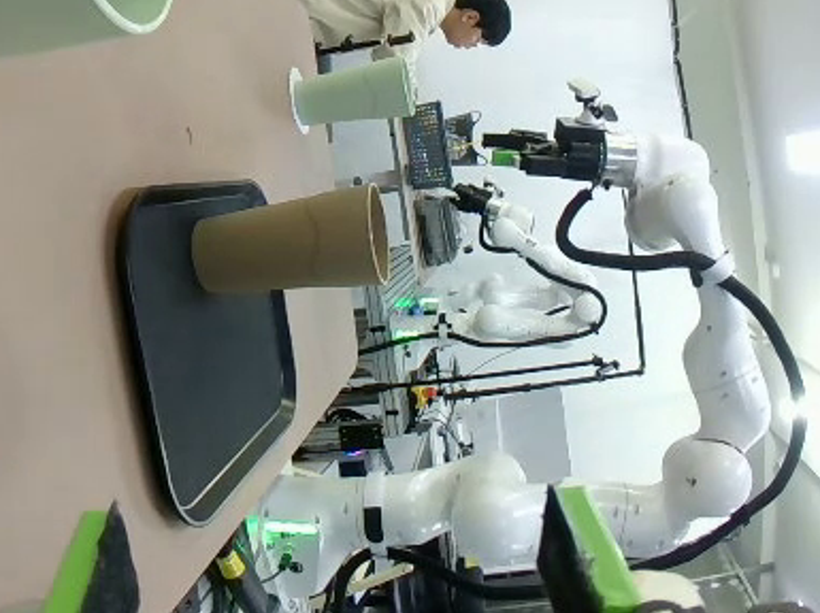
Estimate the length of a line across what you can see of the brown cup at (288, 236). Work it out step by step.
Real size ≈ 6.9 cm
Edges: (286, 203), (293, 288)
Apparent size = √((293 − 286)² + (288 − 203)²) = 85 px
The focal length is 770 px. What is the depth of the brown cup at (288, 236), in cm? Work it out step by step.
Depth = focal length × real size ÷ apparent size = 770 × 6.9 ÷ 85 = 62.5 cm
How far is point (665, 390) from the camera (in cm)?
352.3
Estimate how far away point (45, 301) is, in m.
0.430
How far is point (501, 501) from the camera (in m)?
1.026
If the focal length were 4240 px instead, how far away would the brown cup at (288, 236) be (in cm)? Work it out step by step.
Depth = focal length × real size ÷ apparent size = 4240 × 6.9 ÷ 85 = 344.2 cm
